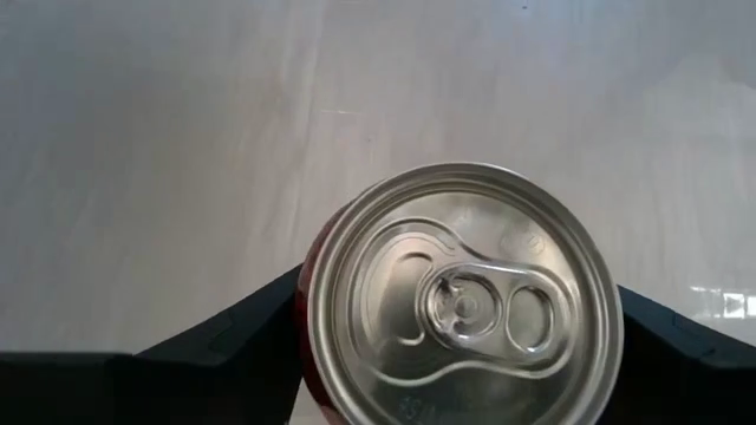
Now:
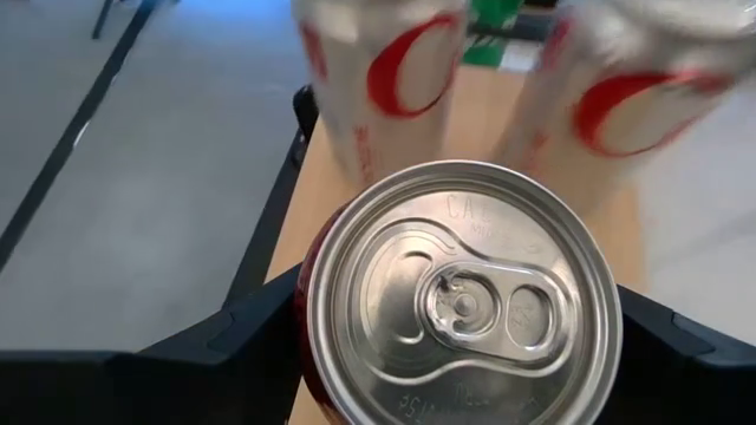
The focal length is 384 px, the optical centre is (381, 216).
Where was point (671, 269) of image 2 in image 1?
[408, 39]
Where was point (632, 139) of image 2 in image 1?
out of view
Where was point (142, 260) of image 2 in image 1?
out of view
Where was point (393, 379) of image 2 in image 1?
moved
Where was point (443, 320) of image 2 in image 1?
moved
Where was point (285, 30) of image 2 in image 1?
out of view
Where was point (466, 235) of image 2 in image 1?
moved
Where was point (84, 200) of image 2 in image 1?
out of view
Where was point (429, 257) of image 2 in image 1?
moved
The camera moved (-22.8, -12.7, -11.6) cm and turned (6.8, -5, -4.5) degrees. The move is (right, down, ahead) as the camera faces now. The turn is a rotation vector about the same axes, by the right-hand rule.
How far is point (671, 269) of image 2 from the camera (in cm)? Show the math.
Same point in image 1: (408, 39)
Lens distortion: small
With the camera's turn undone = (408, 39) rotated by (-6.8, 5, 4.5) degrees = (452, 94)
Shift in x = 452 - 671 = -219 px
Pixels from centre = 452 - 381 = 71 px
Depth = (focal length * move right - pixels from centre * move ahead) / shift = (384 * (-22.8) - 71 * (-11.6)) / (-219) = (-8755.2 - (-823.6)) / (-219) = -7931.6 / (-219) = 36.2 cm
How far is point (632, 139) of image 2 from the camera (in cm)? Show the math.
Same point in image 1: out of view, so can't triangulate
Estimated depth ~ 13.9 cm
